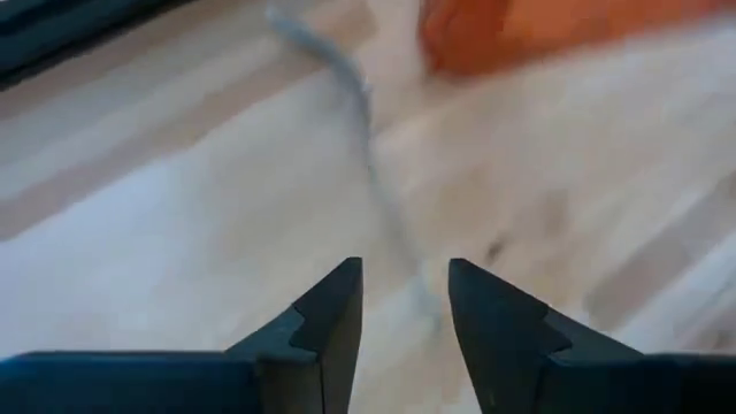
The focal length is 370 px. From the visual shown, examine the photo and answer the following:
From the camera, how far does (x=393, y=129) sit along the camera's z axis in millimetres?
218

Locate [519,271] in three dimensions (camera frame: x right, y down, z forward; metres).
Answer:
(0.101, 0.042, 0.252)

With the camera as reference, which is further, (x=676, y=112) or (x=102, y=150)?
(x=676, y=112)

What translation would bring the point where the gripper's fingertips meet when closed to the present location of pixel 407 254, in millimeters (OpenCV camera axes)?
(13, 8, 120)

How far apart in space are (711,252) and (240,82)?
37.3cm

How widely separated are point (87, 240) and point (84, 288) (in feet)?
0.080

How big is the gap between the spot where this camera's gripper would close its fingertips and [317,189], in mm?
113

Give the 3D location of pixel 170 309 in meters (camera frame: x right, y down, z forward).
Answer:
(-0.107, 0.053, 0.199)

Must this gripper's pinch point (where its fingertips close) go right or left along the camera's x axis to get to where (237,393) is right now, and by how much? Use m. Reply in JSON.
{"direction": "left", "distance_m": 0.023}

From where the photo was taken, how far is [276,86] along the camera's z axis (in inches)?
7.83

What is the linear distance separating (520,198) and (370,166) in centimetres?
10.4

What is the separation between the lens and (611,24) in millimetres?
249

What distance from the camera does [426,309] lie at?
23.7cm

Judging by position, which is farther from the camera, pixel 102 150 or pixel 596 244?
pixel 596 244

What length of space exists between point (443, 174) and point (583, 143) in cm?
10.7

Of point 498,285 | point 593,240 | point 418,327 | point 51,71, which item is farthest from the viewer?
point 593,240

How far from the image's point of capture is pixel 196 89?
0.621 ft

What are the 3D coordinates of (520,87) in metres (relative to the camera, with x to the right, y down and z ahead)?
(0.095, -0.078, 0.236)

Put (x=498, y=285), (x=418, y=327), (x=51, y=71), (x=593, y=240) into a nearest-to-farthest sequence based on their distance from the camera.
(x=498, y=285) → (x=51, y=71) → (x=418, y=327) → (x=593, y=240)

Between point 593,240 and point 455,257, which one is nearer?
point 455,257

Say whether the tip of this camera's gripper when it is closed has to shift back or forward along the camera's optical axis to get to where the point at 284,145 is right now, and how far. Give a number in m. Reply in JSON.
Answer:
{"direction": "forward", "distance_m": 0.094}

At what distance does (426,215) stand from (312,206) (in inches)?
2.75

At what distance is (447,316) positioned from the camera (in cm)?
24.2

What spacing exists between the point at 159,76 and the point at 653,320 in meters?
0.377

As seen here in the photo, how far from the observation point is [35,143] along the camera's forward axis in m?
0.175

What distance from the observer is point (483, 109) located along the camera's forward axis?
9.11 inches

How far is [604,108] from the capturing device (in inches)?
10.05
